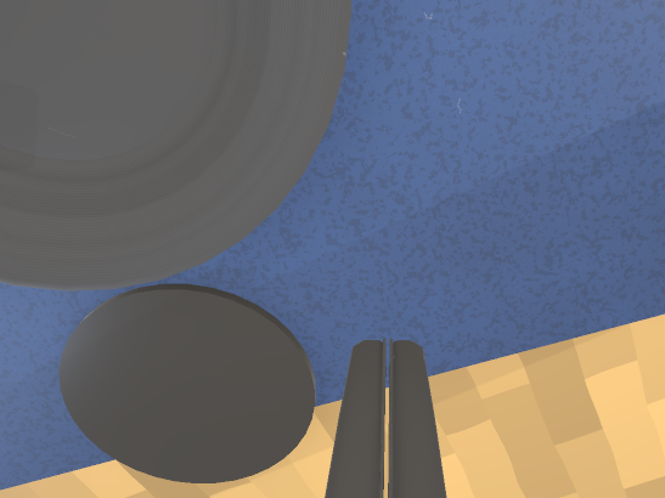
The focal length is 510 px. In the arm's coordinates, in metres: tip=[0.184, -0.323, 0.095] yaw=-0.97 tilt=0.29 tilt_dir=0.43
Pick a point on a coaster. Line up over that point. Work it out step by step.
Coaster: at (187, 383)
Where the gripper would land: (379, 228)
Offset right in the picture ≈ -0.073 m
Offset up in the picture ≈ -0.062 m
Picture right, in the arm's axes = (cos(yaw), sin(yaw)) = (cos(-0.97), sin(-0.97)) = (0.565, -0.825)
Picture up, in the arm's axes = (-sin(yaw), cos(yaw)) = (0.825, 0.565)
Move = offset right × picture right + offset up × picture up = -0.073 × (0.565, -0.825) + (-0.062) × (0.825, 0.565) = (-0.092, 0.025) m
Target = tip + move = (0.184, -0.323) + (-0.092, 0.025) = (0.092, -0.298) m
Distance to move = √((-0.092)² + 0.025²) = 0.095 m
Lined up before the move (within 0.02 m)? 0.095 ≥ 0.02, so no
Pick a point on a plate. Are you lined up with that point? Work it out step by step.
Plate: at (157, 103)
Where the gripper would land: (379, 228)
Offset right in the picture ≈ -0.065 m
Offset up in the picture ≈ 0.042 m
Picture right, in the arm's axes = (cos(yaw), sin(yaw)) = (cos(-0.97), sin(-0.97)) = (0.565, -0.825)
Picture up, in the arm's axes = (-sin(yaw), cos(yaw)) = (0.825, 0.565)
Move = offset right × picture right + offset up × picture up = -0.065 × (0.565, -0.825) + 0.042 × (0.825, 0.565) = (-0.002, 0.077) m
Target = tip + move = (0.184, -0.323) + (-0.002, 0.077) = (0.182, -0.246) m
Distance to move = √((-0.002)² + 0.077²) = 0.077 m
Lined up (within 0.02 m)? 0.077 ≥ 0.02, so no
